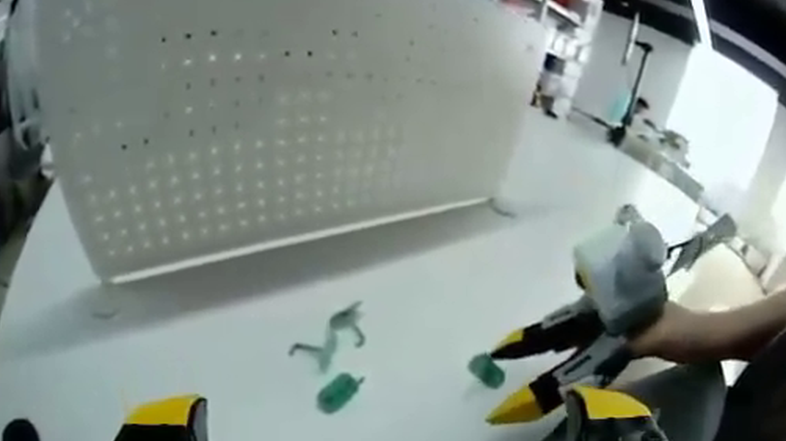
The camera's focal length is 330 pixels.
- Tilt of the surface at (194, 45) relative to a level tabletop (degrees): 89
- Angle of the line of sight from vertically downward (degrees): 57
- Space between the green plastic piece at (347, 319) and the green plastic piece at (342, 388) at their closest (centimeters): 2.1
